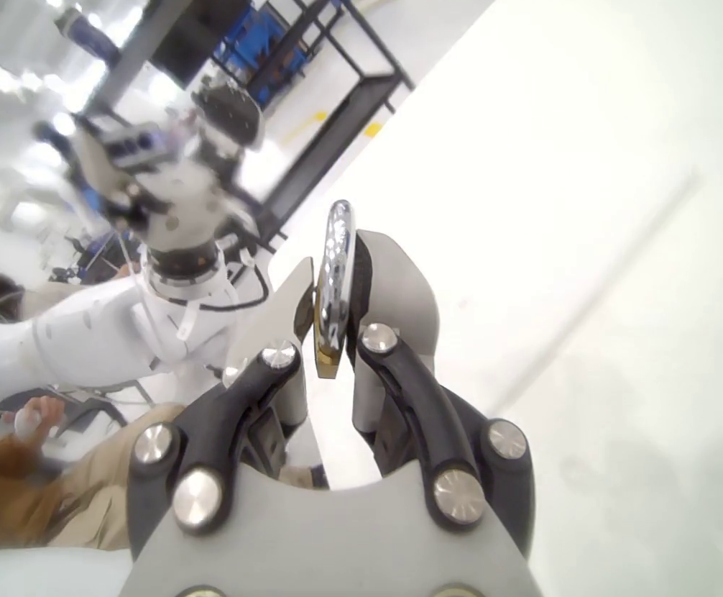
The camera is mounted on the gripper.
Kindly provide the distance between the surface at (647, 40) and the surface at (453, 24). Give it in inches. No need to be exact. Around 87 inches.
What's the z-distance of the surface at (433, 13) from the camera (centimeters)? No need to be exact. Around 221 centimeters.
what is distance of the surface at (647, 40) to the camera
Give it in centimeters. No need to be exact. Around 27 centimeters.
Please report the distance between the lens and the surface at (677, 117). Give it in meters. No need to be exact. Around 0.23 meters.
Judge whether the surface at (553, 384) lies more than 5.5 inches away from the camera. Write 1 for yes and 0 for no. 1
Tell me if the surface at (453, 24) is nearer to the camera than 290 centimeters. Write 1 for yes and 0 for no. 1
